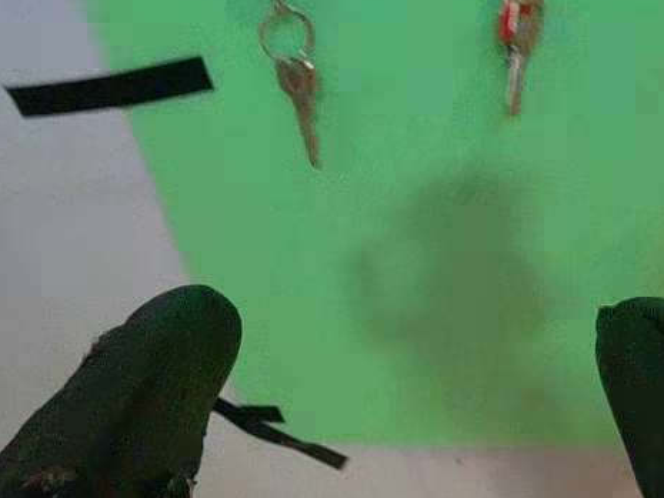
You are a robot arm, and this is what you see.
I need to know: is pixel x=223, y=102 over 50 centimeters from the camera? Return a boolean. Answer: False
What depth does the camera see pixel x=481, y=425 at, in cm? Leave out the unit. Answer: 35.6
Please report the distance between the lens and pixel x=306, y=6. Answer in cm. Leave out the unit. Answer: 24.7
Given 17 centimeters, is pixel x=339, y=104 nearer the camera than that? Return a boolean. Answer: False
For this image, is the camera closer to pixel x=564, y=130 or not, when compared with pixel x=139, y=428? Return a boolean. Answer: False
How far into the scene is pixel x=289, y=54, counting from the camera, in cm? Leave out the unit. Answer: 25.8
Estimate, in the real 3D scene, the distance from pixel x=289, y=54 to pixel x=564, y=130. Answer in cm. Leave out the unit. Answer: 12.6
